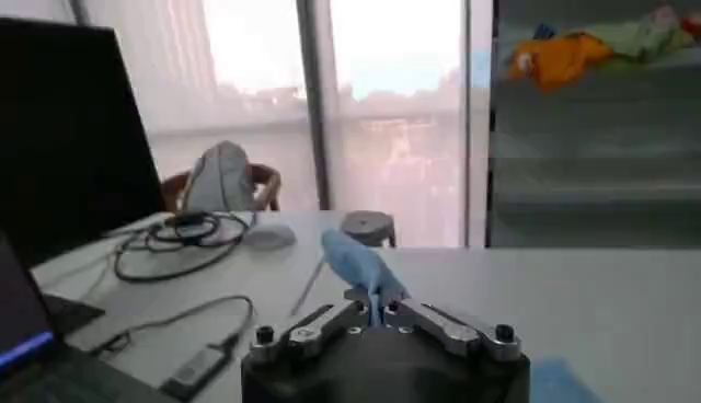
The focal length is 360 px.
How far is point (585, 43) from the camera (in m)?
0.94
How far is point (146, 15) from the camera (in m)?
1.80
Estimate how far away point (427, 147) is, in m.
1.68
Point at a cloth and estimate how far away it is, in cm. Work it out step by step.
Pixel: (555, 58)
Opposite edges: (557, 37), (564, 83)
Apparent size = √((564 - 557)² + (83 - 37)²) = 47 px
Actual size ≈ 12.4 cm
Distance = focal length · actual size / apparent size = 360 · 12.4 / 47 = 95.0 cm
